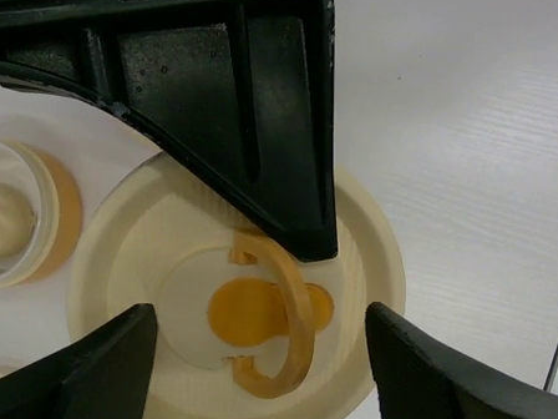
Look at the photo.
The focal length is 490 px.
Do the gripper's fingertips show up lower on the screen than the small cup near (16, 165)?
Yes.
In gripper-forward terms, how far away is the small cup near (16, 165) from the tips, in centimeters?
Approx. 21.5cm.
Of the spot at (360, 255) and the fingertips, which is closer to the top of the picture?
The spot at (360, 255).
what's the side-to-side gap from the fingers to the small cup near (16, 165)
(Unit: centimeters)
19.0cm left.
